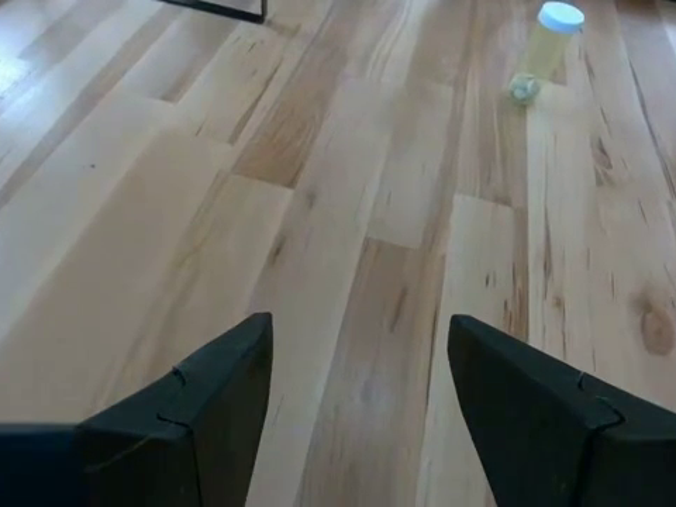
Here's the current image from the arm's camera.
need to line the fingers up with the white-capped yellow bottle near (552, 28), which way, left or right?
For alignment with the white-capped yellow bottle near (552, 28), the direction of travel is right.
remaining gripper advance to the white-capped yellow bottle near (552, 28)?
Depth-wise, along the approach, the white-capped yellow bottle near (552, 28) lies in front of the fingers by 21.2 cm.
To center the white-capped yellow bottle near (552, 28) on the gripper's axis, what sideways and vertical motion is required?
In the gripper's frame, pointing the fingers straight at the white-capped yellow bottle near (552, 28) calls for a shift of 12.6 cm to the right and 9.3 cm up.
